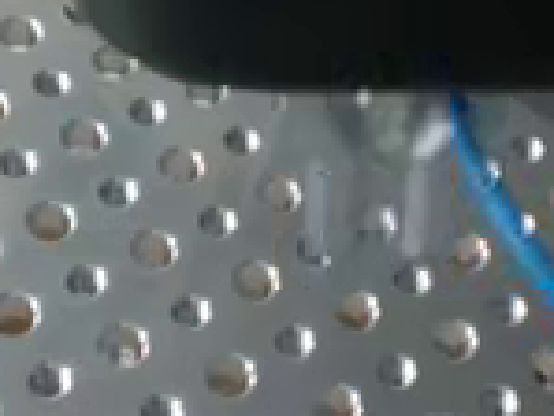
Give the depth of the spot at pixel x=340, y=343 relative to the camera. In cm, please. 21.3 centimeters.
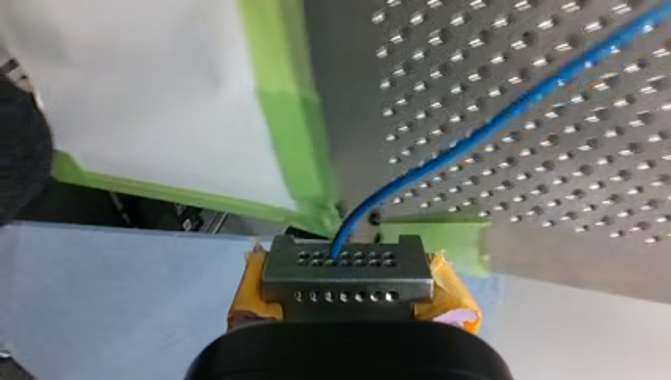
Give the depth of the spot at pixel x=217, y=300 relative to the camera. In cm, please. 48.2 centimeters.
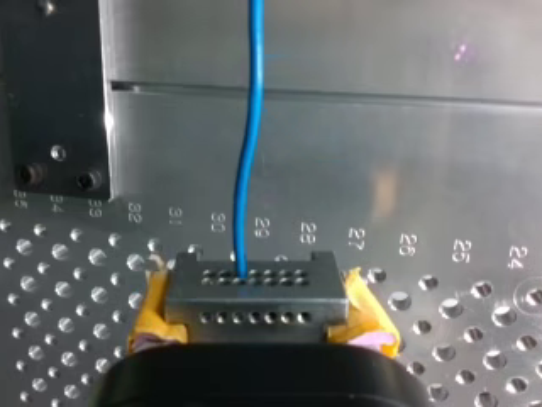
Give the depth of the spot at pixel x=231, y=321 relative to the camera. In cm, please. 10.6 centimeters.
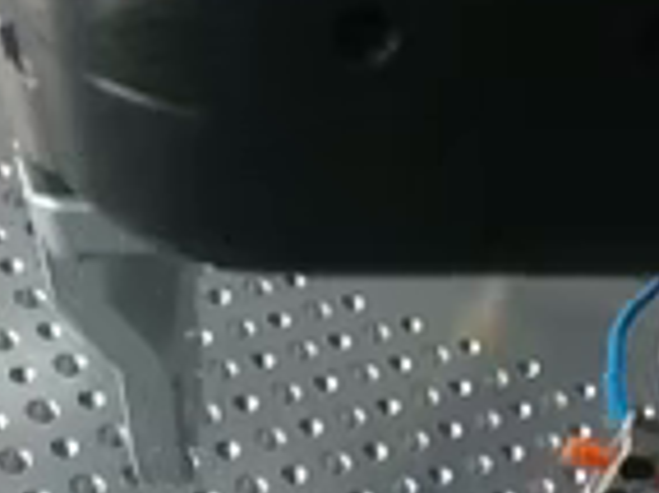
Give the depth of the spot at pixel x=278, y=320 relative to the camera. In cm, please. 43.3 centimeters.
